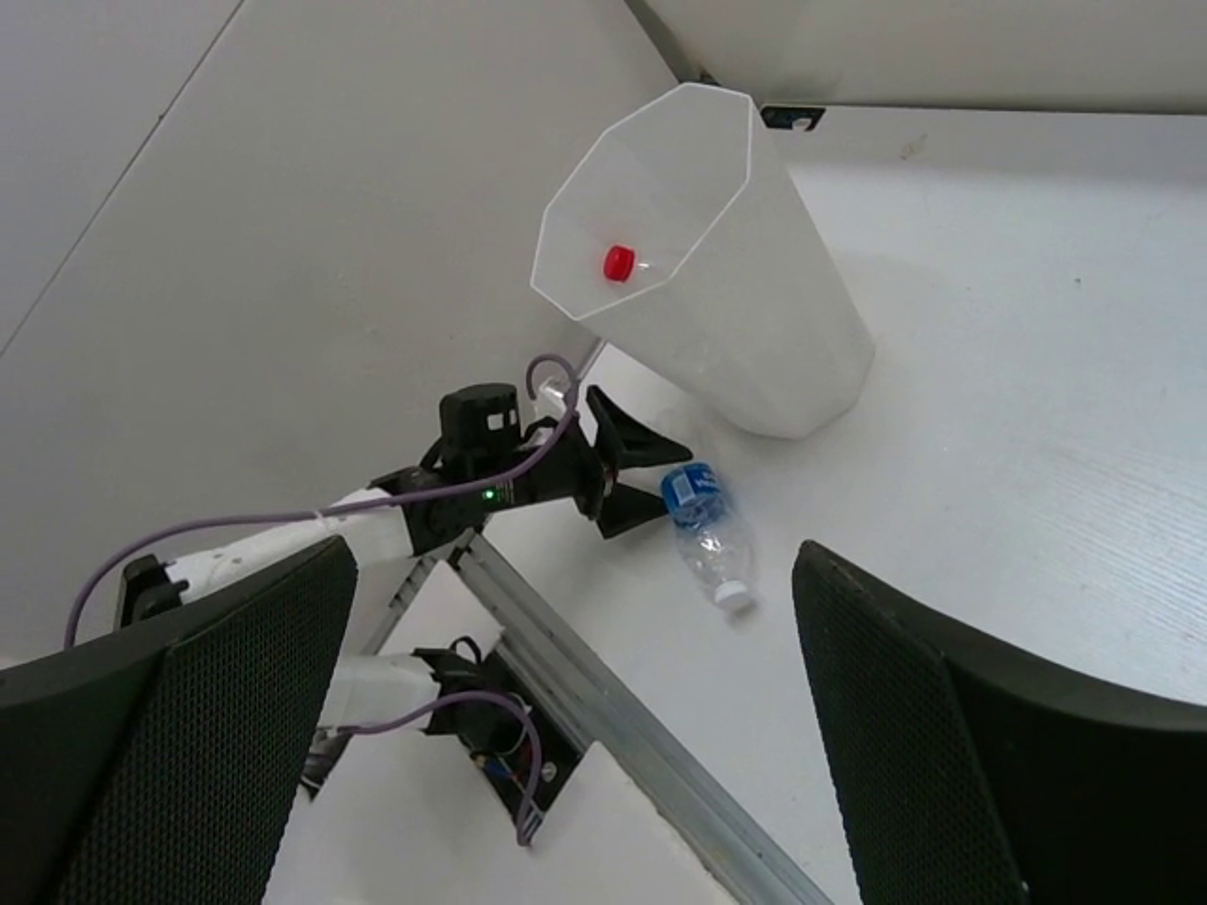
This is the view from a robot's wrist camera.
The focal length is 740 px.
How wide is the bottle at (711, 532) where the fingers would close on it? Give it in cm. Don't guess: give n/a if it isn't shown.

7.4 centimeters

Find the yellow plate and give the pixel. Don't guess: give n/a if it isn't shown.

n/a

